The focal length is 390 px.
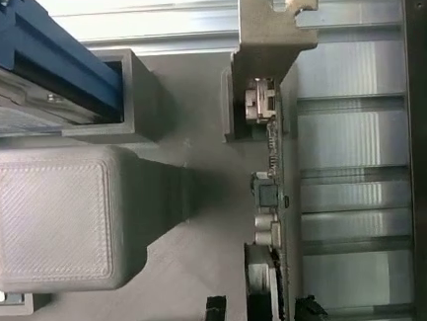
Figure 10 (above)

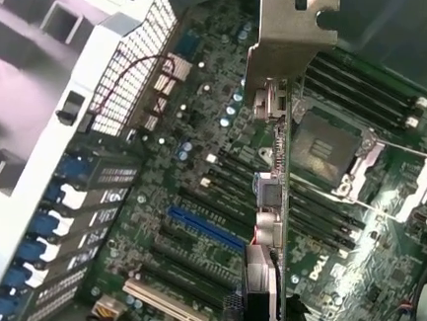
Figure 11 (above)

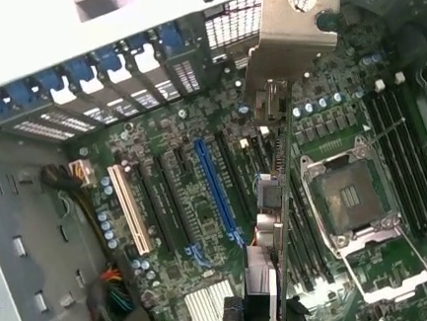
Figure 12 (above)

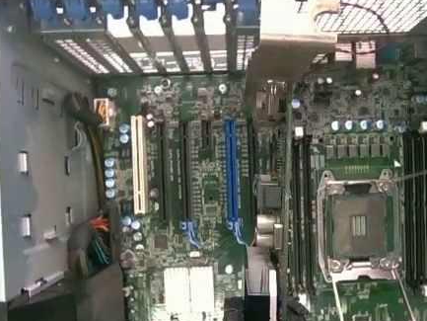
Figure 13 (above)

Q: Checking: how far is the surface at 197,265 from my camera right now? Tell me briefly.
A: Roughly 349 mm.
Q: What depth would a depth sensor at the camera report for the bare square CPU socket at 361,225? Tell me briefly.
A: 344 mm, roughly.
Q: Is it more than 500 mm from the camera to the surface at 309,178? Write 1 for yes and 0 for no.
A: 0
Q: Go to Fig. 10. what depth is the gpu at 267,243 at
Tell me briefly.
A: About 142 mm.
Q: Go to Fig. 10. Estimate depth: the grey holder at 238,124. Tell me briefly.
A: The depth is 187 mm.
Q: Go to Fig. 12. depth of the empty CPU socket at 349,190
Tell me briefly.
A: 357 mm from the camera.
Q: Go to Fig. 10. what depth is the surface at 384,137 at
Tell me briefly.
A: I'd say 213 mm.
